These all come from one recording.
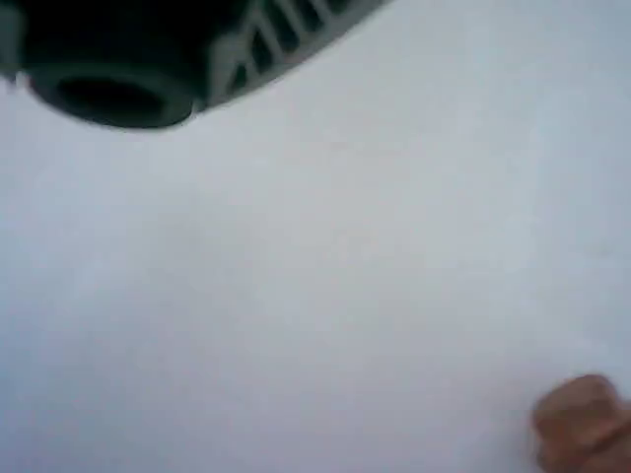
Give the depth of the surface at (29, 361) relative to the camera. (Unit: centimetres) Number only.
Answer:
19.9
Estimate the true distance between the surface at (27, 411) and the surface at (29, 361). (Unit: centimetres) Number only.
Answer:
2.6
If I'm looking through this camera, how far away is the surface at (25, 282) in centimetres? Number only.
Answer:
19.2
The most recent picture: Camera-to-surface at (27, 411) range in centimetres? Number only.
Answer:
20.4
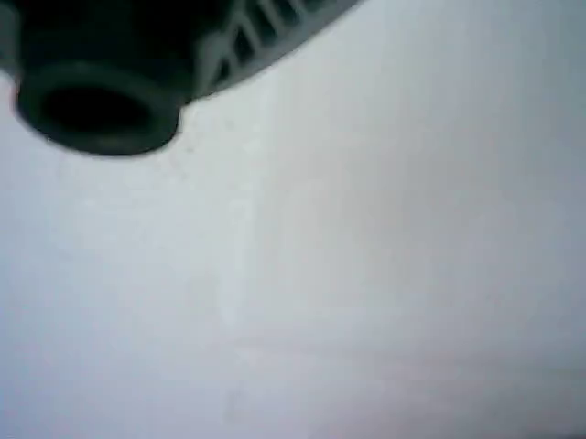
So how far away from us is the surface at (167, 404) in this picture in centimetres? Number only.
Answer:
28.2
